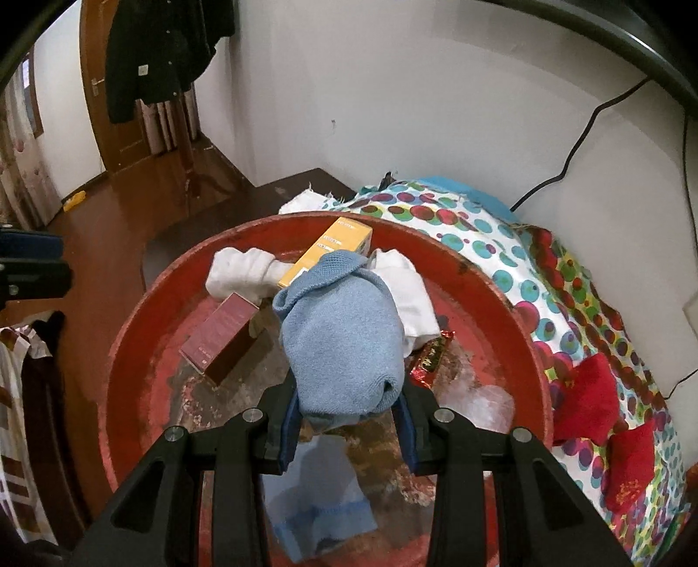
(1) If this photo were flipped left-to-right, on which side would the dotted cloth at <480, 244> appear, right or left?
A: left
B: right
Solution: A: left
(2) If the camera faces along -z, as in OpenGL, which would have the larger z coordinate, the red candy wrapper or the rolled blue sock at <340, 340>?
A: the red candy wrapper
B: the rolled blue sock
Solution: B: the rolled blue sock
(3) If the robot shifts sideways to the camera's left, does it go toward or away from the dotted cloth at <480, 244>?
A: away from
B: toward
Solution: A: away from
